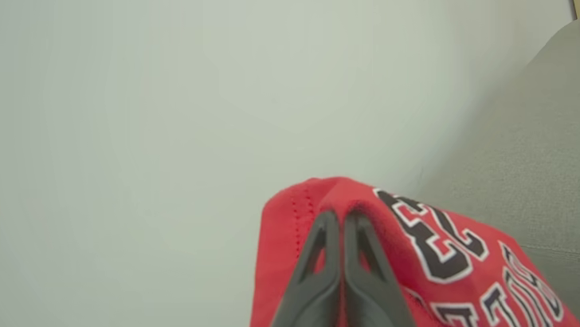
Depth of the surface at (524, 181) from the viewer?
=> 56.0 centimetres
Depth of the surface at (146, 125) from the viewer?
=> 70.4 centimetres
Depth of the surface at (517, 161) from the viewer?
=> 61.0 centimetres
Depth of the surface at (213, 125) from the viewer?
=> 76.3 centimetres
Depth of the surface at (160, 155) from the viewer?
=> 71.4 centimetres
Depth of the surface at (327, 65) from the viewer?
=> 90.5 centimetres
